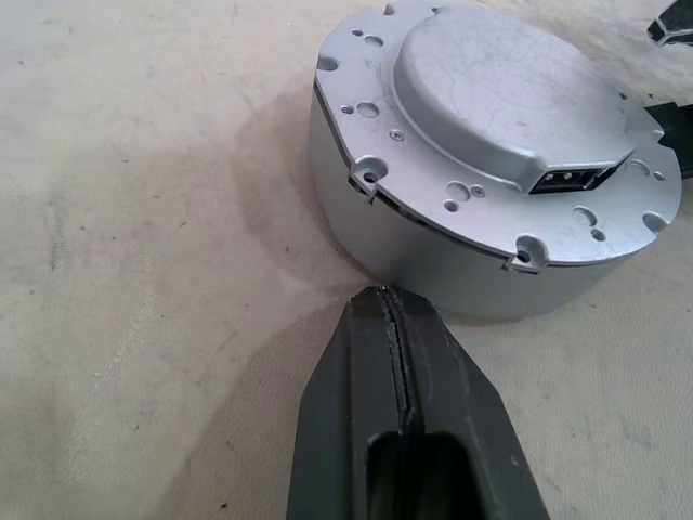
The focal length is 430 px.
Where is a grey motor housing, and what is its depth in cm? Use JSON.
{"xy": [489, 173], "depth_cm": 9.0}
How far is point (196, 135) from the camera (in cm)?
12.8
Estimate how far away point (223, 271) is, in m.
0.10
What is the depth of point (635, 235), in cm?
9.3
